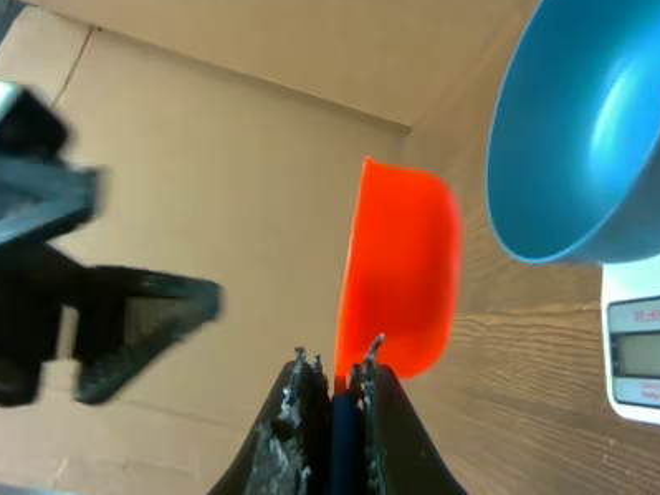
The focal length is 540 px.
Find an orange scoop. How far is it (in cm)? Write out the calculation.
Position in the image: (402, 269)
Edge pixels: (346, 273), (456, 290)
Apparent size = √((456 - 346)² + (290 - 273)²) = 111 px
True size ≈ 2.9 cm
Depth = focal length · true size / apparent size = 540 · 2.9 / 111 = 14.1 cm
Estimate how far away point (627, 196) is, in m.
0.199
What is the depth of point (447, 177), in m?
0.746
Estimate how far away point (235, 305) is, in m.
0.950
